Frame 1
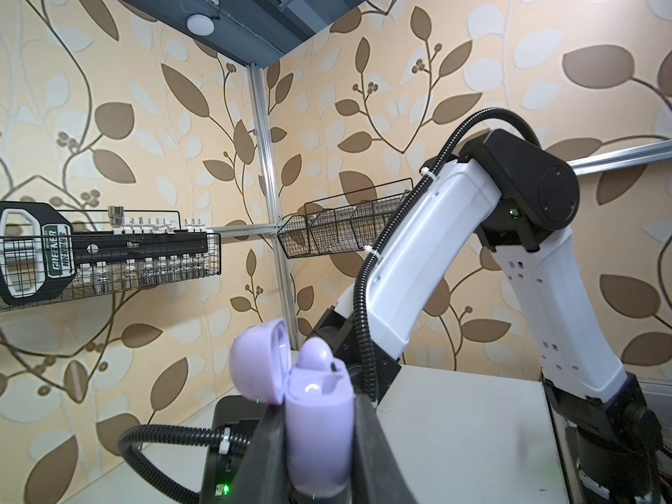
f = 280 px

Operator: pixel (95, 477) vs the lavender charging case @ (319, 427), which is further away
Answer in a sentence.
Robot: Given pixel (95, 477) and the lavender charging case @ (319, 427), the farther one from the lens is pixel (95, 477).
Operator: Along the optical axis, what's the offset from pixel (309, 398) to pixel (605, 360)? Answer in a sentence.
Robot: Seen from the camera, pixel (605, 360) lies further off than pixel (309, 398) by about 24.0 cm.
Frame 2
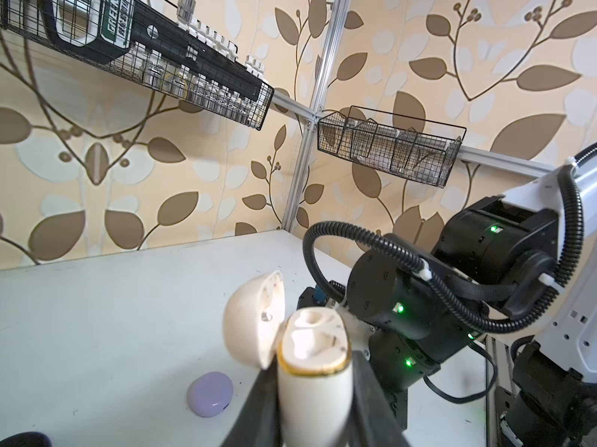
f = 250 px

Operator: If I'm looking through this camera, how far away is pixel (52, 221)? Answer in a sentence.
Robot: Pixel (52, 221) lies at roughly 49.2 cm from the camera.
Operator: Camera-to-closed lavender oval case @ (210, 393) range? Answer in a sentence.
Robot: The image puts the closed lavender oval case @ (210, 393) at a depth of 31.3 cm.
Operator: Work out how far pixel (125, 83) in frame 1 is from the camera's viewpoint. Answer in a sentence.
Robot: Pixel (125, 83) in frame 1 sits 62.8 cm from the camera.
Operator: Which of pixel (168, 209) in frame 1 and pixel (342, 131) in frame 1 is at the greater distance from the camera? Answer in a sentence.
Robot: In terms of distance to the camera, between pixel (168, 209) in frame 1 and pixel (342, 131) in frame 1 the larger belongs to pixel (342, 131) in frame 1.
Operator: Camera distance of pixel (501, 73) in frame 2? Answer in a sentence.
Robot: The range from the camera to pixel (501, 73) in frame 2 is 58.4 cm.
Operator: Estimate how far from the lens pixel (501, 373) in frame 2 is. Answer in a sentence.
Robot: From where the picture was taken, pixel (501, 373) in frame 2 is about 49.5 cm away.
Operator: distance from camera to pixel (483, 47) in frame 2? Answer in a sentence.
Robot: The estimated depth of pixel (483, 47) in frame 2 from the camera is 60.4 cm.
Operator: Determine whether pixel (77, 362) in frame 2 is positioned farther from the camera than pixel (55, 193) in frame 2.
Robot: no
